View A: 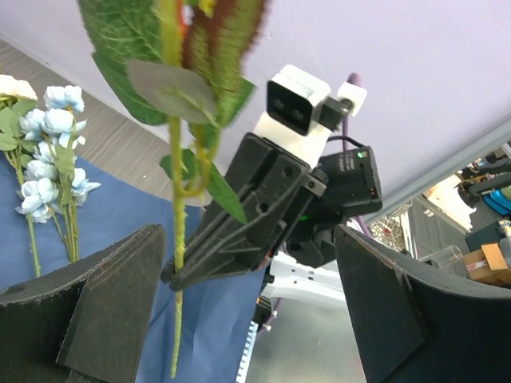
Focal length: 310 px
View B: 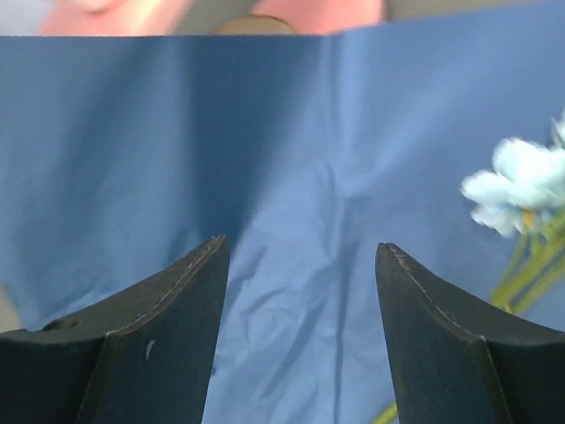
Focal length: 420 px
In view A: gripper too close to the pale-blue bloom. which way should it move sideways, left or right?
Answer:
right
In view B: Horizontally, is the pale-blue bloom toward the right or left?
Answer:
right
